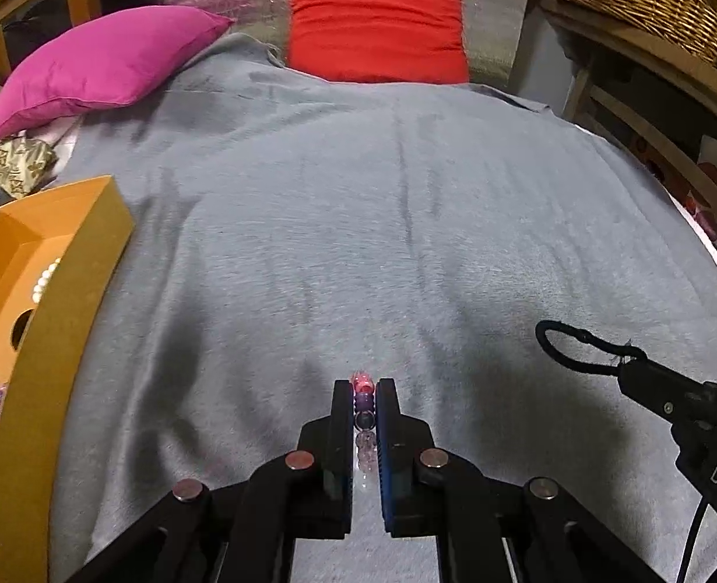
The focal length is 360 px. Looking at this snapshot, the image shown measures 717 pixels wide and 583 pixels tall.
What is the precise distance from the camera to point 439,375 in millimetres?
211

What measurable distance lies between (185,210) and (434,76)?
603 mm

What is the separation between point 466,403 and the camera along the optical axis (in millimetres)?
199

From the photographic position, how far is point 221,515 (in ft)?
0.194

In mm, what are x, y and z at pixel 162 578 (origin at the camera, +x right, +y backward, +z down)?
(-32, -38, 47)

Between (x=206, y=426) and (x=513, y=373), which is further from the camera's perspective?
(x=513, y=373)

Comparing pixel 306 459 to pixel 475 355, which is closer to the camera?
pixel 306 459

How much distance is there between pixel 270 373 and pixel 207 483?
78mm

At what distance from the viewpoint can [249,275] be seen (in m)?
0.262

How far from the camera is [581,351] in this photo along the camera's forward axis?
224mm

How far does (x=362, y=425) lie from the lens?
0.376 feet

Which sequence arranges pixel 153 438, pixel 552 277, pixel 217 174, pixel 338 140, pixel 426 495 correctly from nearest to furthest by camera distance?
pixel 426 495
pixel 153 438
pixel 552 277
pixel 217 174
pixel 338 140

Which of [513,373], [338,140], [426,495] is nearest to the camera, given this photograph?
[426,495]

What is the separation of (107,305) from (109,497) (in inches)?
5.92

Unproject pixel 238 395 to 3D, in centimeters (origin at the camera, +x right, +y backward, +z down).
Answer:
(-7.3, -20.2, 6.3)

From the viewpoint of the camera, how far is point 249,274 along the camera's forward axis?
0.861 ft

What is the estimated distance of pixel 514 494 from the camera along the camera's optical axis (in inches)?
2.52

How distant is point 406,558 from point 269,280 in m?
0.205

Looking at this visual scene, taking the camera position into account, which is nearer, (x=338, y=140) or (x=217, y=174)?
(x=217, y=174)

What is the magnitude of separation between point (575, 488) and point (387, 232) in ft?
0.774

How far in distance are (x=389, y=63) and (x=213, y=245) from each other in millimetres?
587

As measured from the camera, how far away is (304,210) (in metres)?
0.311

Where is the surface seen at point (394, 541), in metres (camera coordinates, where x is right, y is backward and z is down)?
(0.018, -0.151, 0.127)
